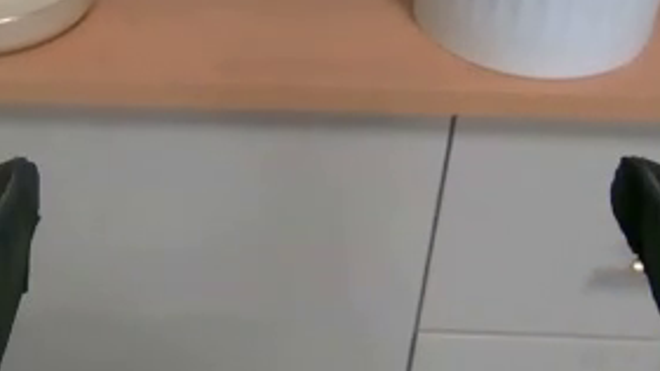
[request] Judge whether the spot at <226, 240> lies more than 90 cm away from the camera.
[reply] no
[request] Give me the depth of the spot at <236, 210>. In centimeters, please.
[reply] 49.8
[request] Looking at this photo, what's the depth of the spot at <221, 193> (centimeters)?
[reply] 48.7
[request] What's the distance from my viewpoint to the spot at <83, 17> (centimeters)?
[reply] 46.5
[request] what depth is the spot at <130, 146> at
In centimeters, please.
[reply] 45.9
